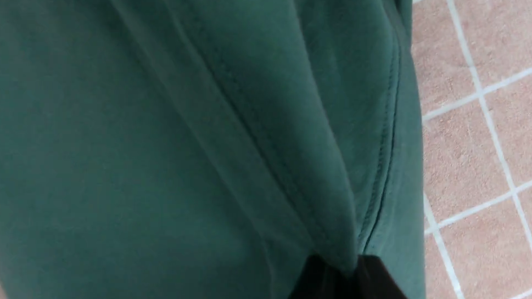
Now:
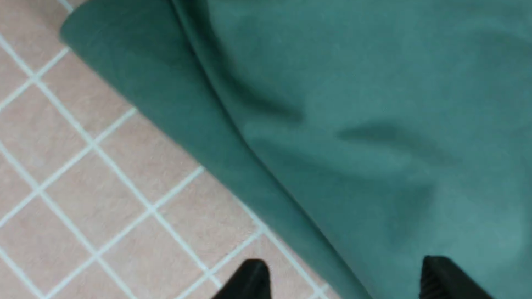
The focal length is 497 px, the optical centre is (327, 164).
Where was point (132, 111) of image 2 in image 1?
out of view
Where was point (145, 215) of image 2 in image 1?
out of view
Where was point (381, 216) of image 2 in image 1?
out of view
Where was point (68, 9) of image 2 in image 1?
out of view
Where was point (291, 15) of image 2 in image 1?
out of view
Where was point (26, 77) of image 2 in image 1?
out of view
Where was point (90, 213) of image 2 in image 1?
out of view
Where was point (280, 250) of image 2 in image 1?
out of view
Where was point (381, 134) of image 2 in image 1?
out of view
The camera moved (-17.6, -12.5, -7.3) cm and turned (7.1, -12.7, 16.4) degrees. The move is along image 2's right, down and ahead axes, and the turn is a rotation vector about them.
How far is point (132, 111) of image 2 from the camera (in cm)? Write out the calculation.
In image 1: out of view, so can't triangulate
Estimated depth ≈ 26.7 cm
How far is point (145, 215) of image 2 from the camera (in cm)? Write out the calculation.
In image 1: out of view, so can't triangulate
Estimated depth ≈ 26.9 cm
